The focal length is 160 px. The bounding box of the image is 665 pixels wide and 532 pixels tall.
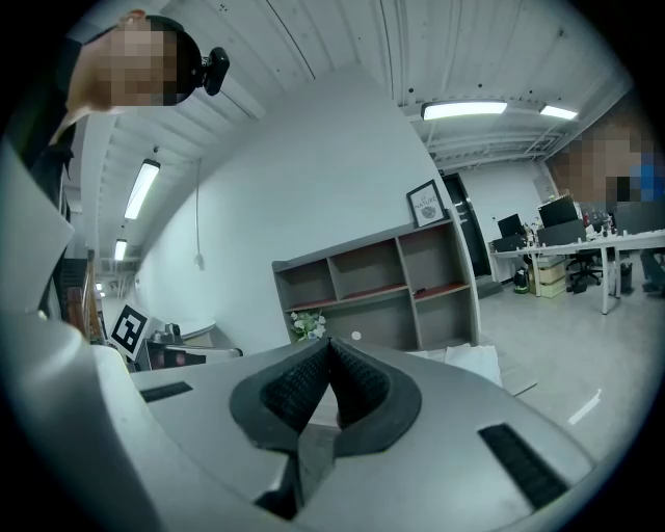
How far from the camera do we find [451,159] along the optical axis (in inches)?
102.95

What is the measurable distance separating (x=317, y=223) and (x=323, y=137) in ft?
1.967

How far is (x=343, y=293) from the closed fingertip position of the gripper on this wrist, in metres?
0.669

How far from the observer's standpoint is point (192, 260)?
128.4 centimetres

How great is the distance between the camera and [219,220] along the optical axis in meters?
1.152

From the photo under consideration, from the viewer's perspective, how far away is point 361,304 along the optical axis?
78.1cm

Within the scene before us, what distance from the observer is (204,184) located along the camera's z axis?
50.37 inches

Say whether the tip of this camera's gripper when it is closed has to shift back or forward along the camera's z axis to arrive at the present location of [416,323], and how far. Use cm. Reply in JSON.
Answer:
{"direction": "forward", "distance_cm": 48.0}

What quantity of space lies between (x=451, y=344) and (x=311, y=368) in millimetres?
823

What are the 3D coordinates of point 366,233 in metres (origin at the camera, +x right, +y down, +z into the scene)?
(0.167, -0.148, 0.778)

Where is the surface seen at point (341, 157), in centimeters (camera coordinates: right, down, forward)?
(4.7, -62.0, 82.4)

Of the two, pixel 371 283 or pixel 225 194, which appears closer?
pixel 371 283

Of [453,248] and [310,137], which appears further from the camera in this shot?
[310,137]

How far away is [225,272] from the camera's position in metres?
1.106

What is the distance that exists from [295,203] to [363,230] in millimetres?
450

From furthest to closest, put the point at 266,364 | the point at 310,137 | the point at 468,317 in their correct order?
the point at 310,137, the point at 468,317, the point at 266,364

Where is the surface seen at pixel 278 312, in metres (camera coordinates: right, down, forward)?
(-0.346, 0.318, 0.942)

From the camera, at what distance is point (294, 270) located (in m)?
0.898

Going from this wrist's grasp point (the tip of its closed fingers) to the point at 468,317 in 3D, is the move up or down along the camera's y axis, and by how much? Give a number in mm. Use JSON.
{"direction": "down", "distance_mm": 201}

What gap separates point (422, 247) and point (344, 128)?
874 mm

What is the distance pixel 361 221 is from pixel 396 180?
0.962 feet

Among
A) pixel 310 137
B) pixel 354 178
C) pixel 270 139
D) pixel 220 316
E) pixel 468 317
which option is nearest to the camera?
pixel 468 317

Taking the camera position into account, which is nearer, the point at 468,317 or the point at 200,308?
the point at 468,317

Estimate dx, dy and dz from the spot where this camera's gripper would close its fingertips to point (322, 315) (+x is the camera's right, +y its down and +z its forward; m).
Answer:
(-0.052, 0.242, 0.735)

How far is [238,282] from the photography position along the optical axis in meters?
1.057

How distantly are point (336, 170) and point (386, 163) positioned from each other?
11.16 inches

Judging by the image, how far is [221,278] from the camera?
1.125 meters
